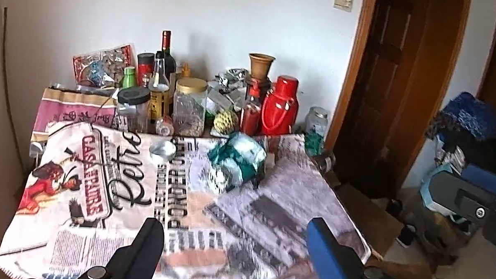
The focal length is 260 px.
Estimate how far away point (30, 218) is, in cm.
40.1
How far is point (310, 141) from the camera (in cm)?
101.4
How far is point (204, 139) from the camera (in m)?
0.733
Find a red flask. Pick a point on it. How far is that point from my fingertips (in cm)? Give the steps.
Where the fingertips would meet: at (233, 223), depth ≈ 13.1 cm
Red flask: at (279, 106), depth ≈ 69.7 cm
Ahead = object depth − fingertip depth = 69.7 − 13.1 = 56.6 cm
Right of the fingertips ≈ 12.8 cm
Down from the fingertips ≈ -17.6 cm
Distance = √(ahead² + right² + down²) = √(56.6² + 12.8² + (-17.6)²) = 60.6 cm
